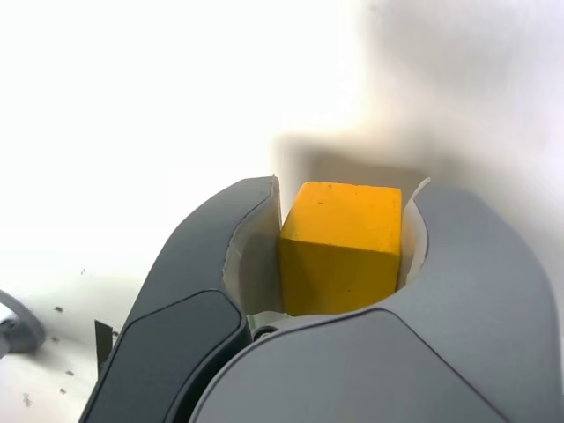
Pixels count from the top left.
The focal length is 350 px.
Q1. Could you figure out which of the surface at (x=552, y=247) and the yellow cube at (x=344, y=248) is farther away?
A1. surface at (x=552, y=247)

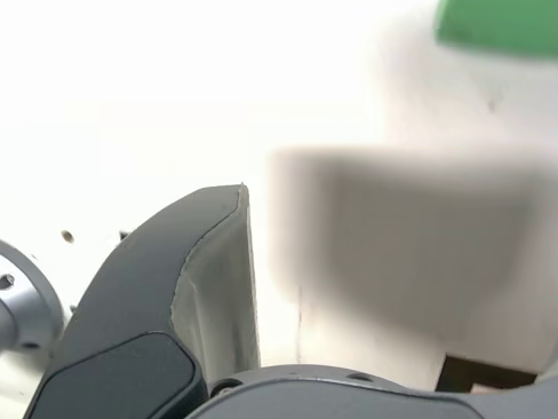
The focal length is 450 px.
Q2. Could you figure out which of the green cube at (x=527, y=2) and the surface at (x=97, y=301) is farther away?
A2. green cube at (x=527, y=2)

